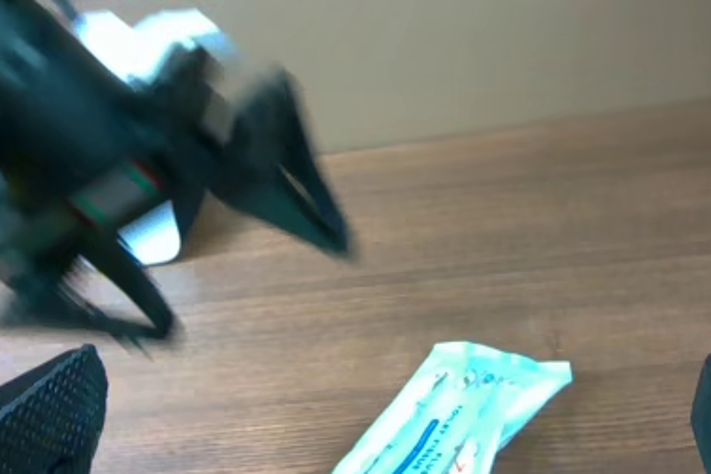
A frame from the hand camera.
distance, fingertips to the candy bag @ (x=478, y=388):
21.2 cm
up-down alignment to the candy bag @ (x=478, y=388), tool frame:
down by 14.9 cm
